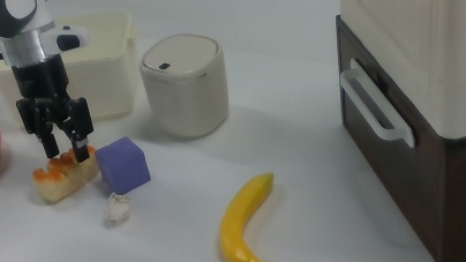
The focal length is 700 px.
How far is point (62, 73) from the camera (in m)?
1.08
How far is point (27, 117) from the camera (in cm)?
113.2
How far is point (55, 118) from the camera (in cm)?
107.7
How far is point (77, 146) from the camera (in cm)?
109.1
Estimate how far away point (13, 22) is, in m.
0.94
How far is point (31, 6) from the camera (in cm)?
98.1
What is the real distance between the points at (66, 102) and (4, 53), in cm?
11.6
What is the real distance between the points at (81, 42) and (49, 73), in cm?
6.8
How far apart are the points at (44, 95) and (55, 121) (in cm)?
4.9
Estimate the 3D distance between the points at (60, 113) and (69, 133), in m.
0.03
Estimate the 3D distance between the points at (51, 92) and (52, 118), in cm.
4.6
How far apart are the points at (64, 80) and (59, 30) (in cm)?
8.1
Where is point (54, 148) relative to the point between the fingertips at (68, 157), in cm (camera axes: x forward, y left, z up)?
2.1, 2.8, 1.3
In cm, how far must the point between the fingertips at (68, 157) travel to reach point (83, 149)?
5.2
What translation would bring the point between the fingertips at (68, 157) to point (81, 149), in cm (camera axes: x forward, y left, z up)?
-4.1, -3.0, 1.7
